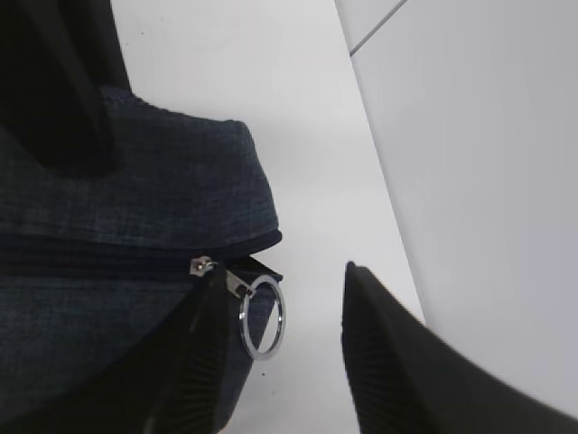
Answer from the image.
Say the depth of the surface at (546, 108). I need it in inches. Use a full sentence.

Looking through the camera, the surface at (546, 108) is about 12.5 in away.

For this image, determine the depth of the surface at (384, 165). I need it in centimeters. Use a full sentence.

The distance between the lens and the surface at (384, 165) is 45.3 cm.

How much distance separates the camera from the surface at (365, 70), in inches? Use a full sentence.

The surface at (365, 70) lies at roughly 18.8 in from the camera.

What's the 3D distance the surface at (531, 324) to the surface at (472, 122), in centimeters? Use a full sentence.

The distance separating the surface at (531, 324) and the surface at (472, 122) is roughly 16.2 cm.

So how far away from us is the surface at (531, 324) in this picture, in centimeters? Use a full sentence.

The distance between the lens and the surface at (531, 324) is 32.8 cm.

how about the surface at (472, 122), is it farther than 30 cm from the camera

yes

